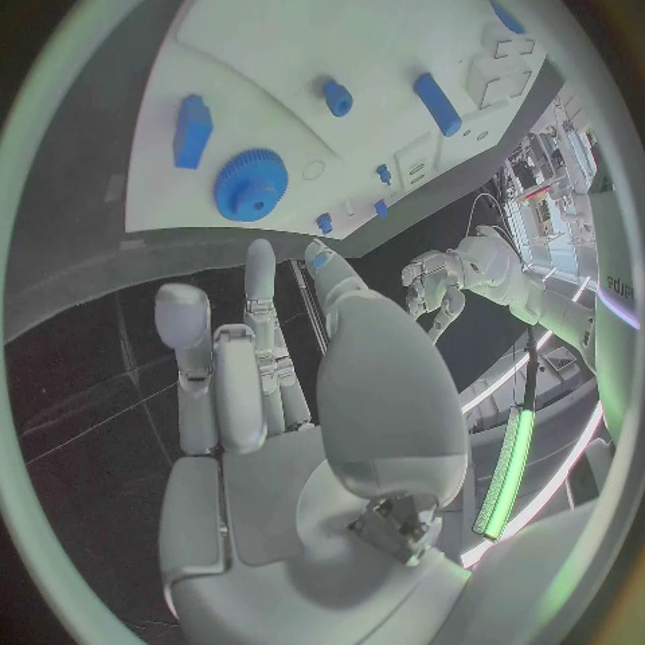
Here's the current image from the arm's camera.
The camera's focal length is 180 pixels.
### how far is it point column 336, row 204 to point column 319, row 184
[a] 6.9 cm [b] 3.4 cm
[a]

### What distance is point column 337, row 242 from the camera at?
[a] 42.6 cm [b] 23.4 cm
[a]

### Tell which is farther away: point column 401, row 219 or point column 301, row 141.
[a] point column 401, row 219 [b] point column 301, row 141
[a]

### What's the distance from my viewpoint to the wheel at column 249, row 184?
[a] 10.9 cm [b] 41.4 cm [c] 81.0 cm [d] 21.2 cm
[a]

